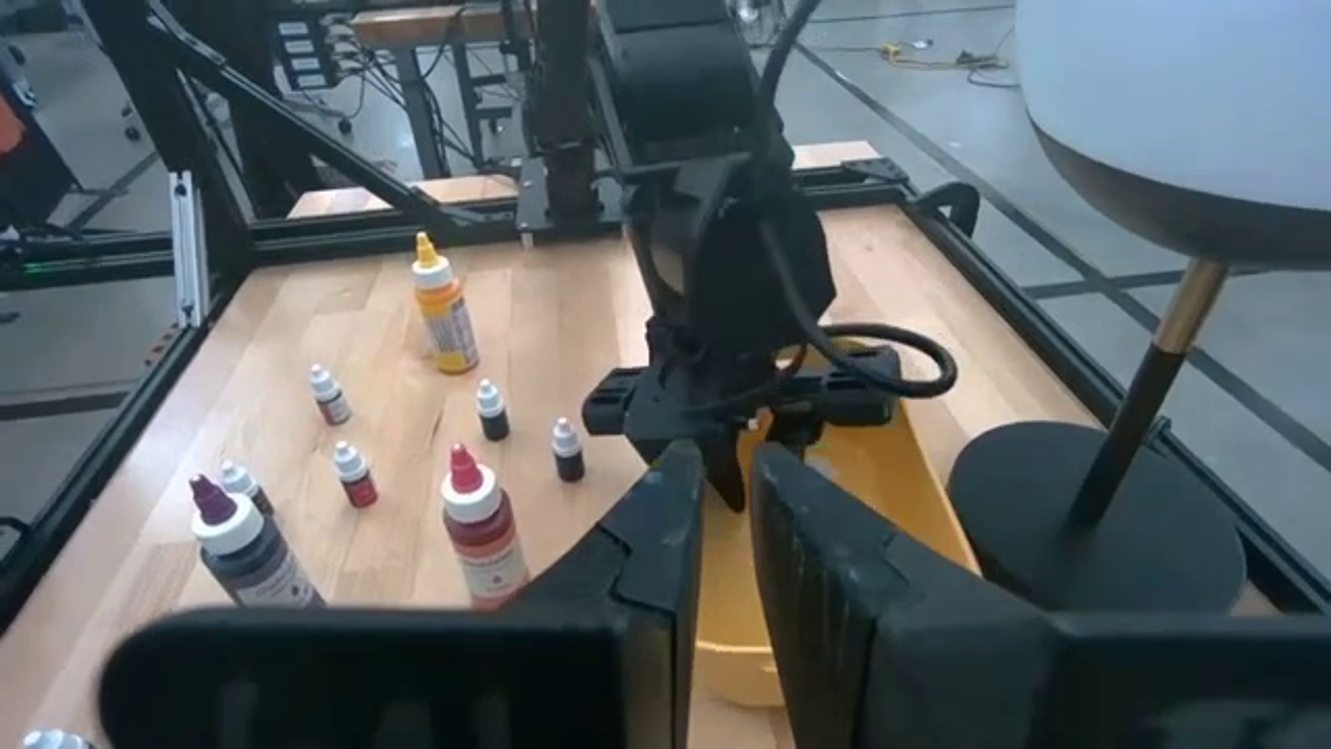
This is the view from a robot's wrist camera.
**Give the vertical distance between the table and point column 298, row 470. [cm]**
approximately 0.0 centimetres

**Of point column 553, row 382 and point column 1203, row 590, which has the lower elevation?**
point column 553, row 382

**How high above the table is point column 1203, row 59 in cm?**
approximately 28.1 centimetres

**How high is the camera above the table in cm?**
approximately 34.2 centimetres

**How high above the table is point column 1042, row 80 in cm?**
approximately 26.3 centimetres

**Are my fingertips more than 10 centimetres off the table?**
yes

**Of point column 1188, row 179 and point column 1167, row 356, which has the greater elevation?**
point column 1188, row 179

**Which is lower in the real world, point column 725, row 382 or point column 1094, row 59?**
point column 725, row 382

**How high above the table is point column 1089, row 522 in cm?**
approximately 2.5 centimetres

